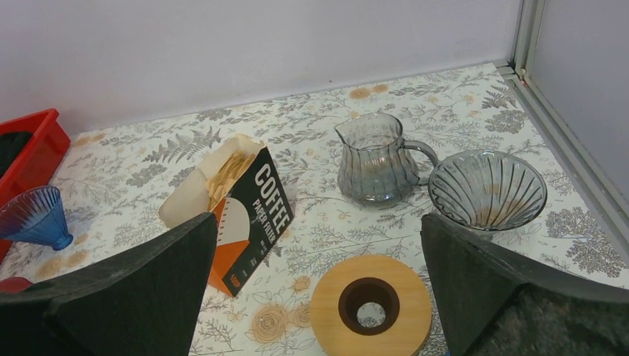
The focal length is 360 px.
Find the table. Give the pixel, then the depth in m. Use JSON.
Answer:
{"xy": [321, 214], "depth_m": 0.489}

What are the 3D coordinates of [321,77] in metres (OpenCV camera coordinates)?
(0.013, -0.202, 0.728)

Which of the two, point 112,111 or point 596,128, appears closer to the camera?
point 596,128

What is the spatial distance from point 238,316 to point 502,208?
0.32 meters

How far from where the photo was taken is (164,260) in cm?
10.1

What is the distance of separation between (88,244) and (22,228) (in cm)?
9.0

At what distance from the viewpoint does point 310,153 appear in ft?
1.92

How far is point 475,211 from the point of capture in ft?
1.36

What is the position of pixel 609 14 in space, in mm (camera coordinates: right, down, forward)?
(366, -203, 437)

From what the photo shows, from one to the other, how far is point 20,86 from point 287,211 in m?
0.70

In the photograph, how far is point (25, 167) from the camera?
2.089ft

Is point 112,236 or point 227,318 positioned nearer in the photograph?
point 227,318

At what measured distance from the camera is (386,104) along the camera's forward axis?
0.64 metres

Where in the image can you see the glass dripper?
[486, 191]

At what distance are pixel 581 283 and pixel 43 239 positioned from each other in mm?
639

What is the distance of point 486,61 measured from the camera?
27.32 inches

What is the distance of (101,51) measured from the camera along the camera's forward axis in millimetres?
704

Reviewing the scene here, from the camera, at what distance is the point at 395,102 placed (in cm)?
64.0

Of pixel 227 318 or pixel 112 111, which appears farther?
pixel 112 111
